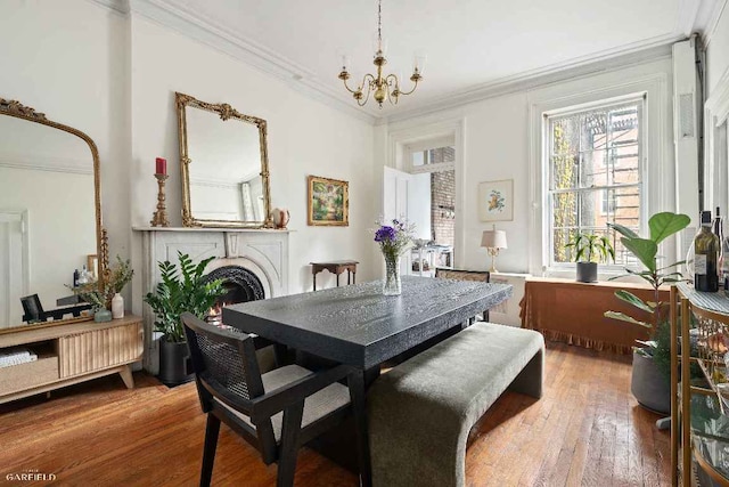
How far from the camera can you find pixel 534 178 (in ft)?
13.9

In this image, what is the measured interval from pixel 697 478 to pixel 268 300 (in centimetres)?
205

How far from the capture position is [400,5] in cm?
291

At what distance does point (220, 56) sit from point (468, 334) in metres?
3.45

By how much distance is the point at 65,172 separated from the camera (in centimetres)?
262

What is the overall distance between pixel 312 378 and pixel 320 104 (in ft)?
13.7

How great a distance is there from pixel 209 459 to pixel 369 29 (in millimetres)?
3478

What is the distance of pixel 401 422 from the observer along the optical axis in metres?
1.44

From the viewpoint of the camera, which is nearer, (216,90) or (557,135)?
(216,90)

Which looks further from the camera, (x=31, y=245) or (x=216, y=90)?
(x=216, y=90)

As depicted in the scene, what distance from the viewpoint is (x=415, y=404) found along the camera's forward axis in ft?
4.70

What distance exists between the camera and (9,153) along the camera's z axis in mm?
2393

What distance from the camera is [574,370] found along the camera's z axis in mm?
2971

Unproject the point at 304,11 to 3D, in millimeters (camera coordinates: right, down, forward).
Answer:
(-515, -1991, 2996)

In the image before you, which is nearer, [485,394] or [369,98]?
[485,394]

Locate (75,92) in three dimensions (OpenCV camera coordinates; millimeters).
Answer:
(-2237, -1165, 2695)

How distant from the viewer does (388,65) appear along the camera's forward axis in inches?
156

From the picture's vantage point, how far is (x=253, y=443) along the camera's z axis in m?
1.26

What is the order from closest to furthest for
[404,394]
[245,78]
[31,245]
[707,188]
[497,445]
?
[404,394] < [497,445] < [31,245] < [707,188] < [245,78]

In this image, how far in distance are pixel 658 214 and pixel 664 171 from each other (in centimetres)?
186

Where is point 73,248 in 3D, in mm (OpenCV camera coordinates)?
(-2206, 35, 2637)

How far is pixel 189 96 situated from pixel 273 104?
1.02 meters

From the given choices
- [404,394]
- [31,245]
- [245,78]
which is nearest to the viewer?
[404,394]
